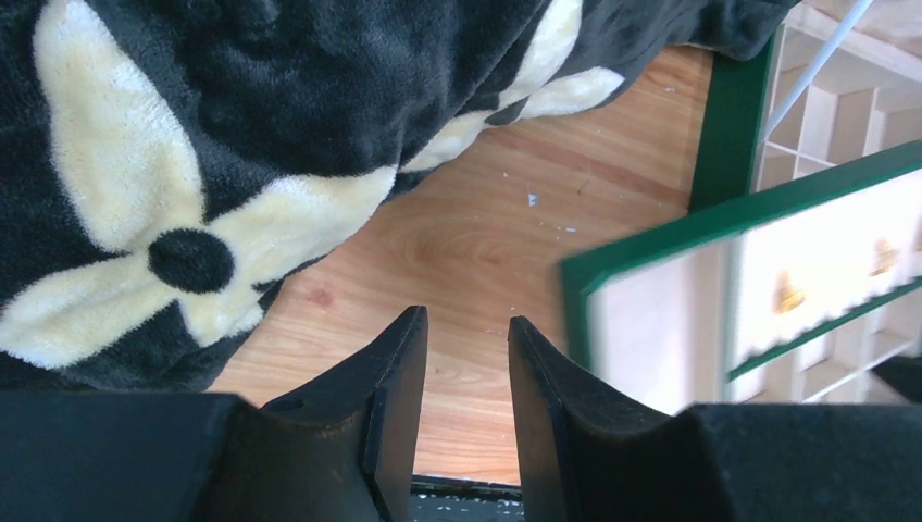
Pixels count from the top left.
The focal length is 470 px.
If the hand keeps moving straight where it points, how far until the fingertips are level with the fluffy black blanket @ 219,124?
That'd be 4.6 cm.
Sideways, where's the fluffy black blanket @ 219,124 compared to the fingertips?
Best guess: 8.0 cm left.
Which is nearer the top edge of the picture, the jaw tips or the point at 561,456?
The jaw tips are nearer the top of the picture than the point at 561,456.
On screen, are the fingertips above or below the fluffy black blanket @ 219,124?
The fingertips appear below the fluffy black blanket @ 219,124 in the image.
